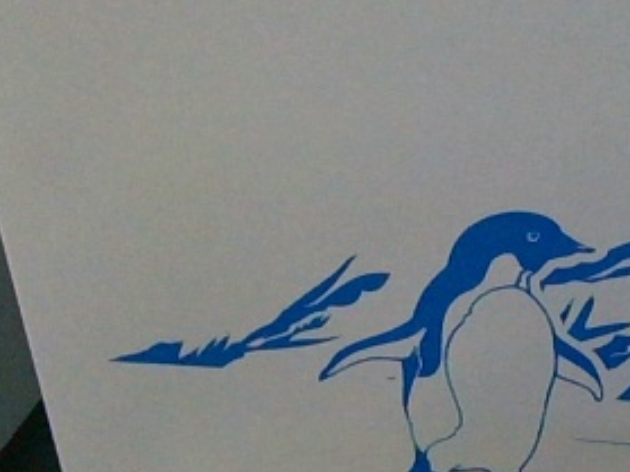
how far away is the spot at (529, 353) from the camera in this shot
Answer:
31.8 centimeters
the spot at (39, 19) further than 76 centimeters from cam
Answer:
No
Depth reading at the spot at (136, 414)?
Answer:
37.1 centimeters
